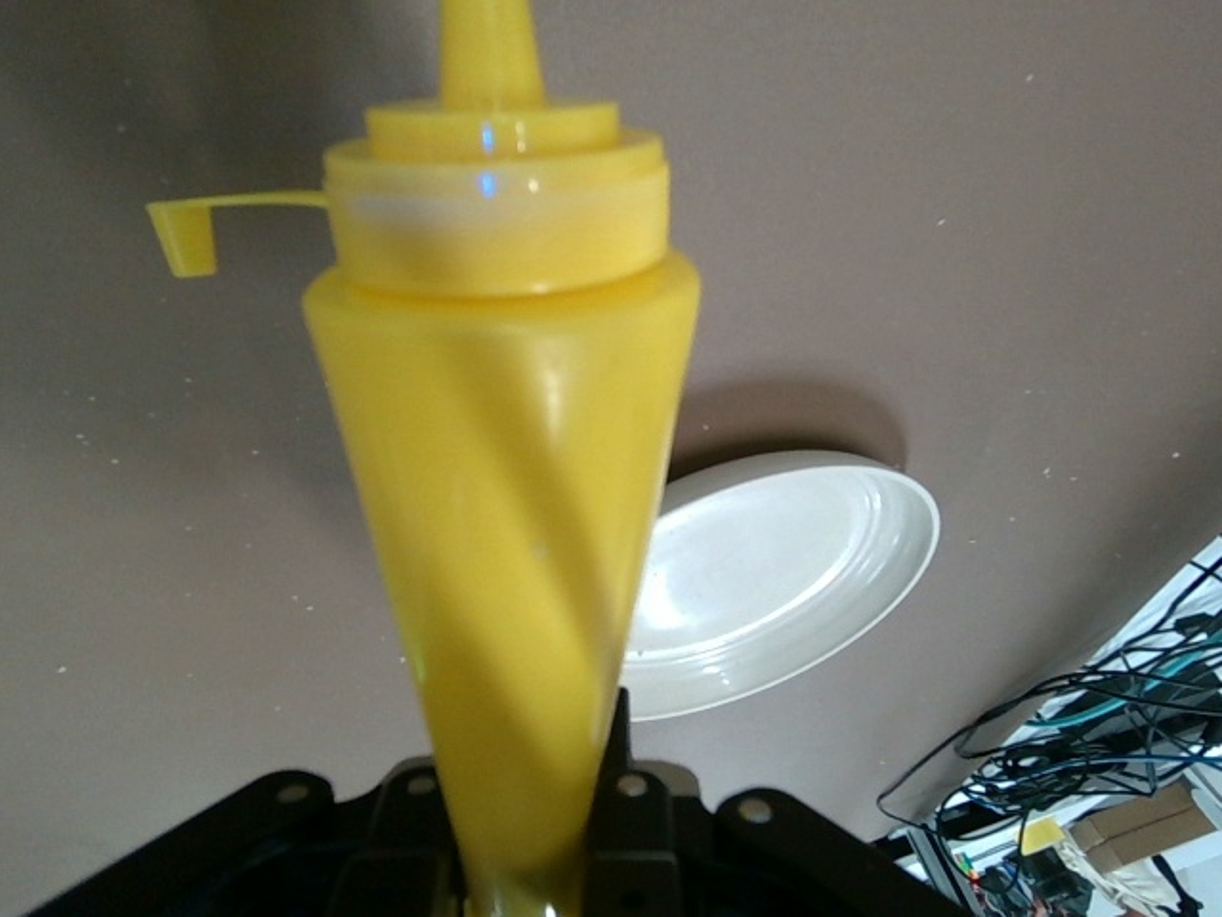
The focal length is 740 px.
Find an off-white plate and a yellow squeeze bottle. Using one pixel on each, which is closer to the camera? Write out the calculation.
Off-white plate: pixel (783, 553), depth ≈ 34.9 cm
Yellow squeeze bottle: pixel (503, 316), depth ≈ 7.6 cm
Depths: 7.6 < 34.9
Answer: yellow squeeze bottle
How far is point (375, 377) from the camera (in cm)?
7.7
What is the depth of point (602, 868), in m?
0.090
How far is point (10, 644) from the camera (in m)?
0.254
